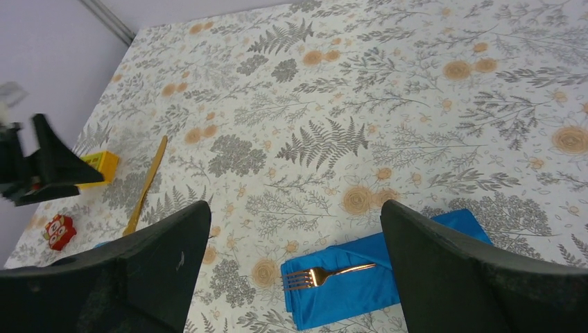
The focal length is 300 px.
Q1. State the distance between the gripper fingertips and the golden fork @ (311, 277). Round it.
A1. 27 centimetres

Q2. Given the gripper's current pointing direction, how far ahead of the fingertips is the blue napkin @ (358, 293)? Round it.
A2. 4 centimetres

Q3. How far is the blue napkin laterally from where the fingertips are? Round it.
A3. right: 8 centimetres

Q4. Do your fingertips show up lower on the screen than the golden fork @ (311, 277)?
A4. no

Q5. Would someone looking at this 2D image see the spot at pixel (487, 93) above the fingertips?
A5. yes

